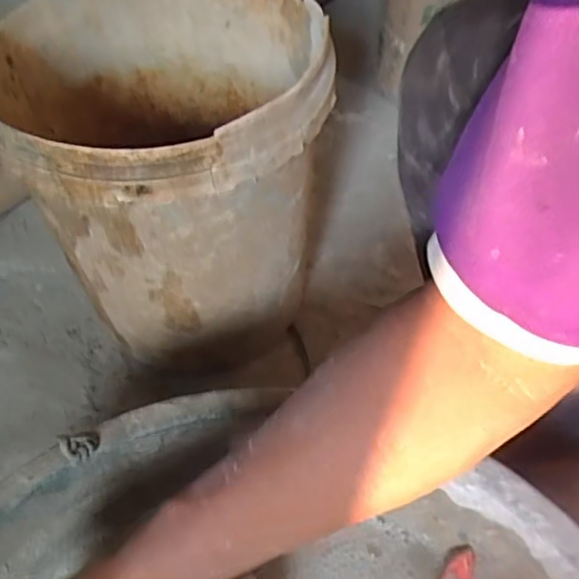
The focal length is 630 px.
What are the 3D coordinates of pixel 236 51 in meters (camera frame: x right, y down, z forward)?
(-0.058, -0.258, 0.679)

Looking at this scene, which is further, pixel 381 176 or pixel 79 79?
pixel 381 176

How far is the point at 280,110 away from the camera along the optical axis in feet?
1.57

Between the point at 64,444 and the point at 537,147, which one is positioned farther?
the point at 64,444

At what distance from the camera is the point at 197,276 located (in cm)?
57.8

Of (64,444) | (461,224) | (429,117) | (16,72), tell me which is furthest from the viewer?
(16,72)

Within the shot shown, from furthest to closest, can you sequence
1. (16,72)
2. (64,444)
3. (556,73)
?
(16,72), (64,444), (556,73)

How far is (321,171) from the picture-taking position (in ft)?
3.00

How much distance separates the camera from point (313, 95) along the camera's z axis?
0.50 meters

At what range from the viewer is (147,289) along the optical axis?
0.59 meters

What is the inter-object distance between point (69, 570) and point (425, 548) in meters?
0.28

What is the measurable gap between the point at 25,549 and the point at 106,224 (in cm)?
26.1

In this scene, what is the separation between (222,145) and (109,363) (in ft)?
1.20

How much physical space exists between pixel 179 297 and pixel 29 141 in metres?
0.20

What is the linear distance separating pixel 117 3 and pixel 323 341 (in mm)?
444

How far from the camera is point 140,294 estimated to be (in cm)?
59.9

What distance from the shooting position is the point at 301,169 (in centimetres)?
56.4

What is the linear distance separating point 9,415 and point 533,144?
63.4 centimetres

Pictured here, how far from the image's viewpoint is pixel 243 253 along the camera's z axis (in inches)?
22.70

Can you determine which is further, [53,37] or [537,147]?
[53,37]

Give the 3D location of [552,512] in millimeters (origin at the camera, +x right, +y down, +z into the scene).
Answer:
(176, 149, 421)

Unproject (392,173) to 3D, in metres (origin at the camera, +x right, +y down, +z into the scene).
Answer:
(0.147, -0.164, 0.896)

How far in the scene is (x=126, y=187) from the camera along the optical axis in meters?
0.47
